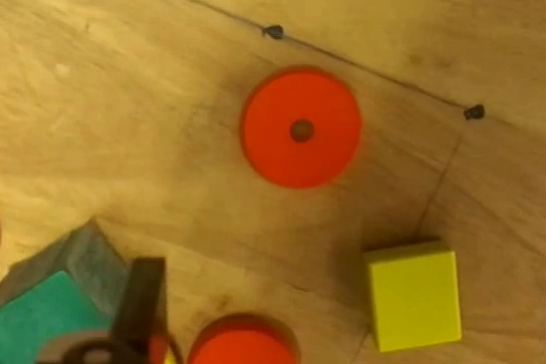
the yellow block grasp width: 3 cm
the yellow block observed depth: 23 cm
